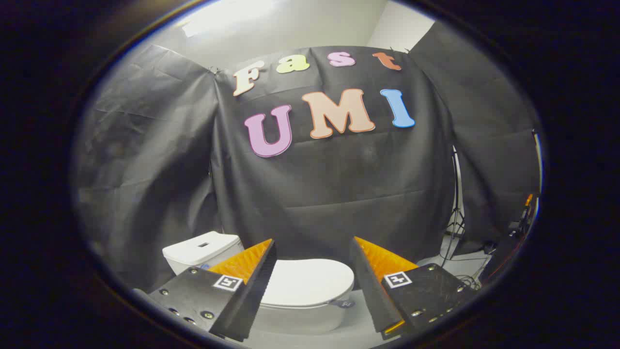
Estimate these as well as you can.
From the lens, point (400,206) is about 30 inches away.
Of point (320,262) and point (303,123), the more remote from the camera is point (303,123).
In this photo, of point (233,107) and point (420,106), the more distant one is point (233,107).
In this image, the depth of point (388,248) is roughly 30 inches.
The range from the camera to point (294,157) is 33 inches.
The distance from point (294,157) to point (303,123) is 9 inches.
